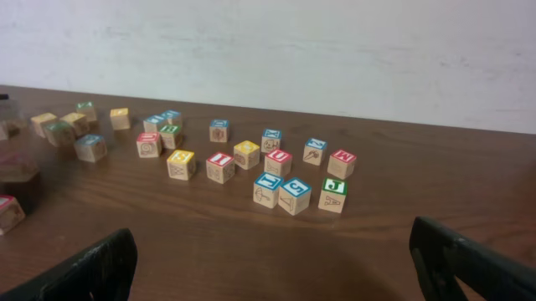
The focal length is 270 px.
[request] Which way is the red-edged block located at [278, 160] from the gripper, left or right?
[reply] Right.
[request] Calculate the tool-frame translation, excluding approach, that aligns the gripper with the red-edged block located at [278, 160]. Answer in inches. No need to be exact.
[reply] Right 1 in / down 4 in.
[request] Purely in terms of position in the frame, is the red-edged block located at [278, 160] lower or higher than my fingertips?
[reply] Higher.
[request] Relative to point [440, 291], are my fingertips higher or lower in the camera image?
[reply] Higher.
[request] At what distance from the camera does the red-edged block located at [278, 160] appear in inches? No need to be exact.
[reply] Approx. 15 in.
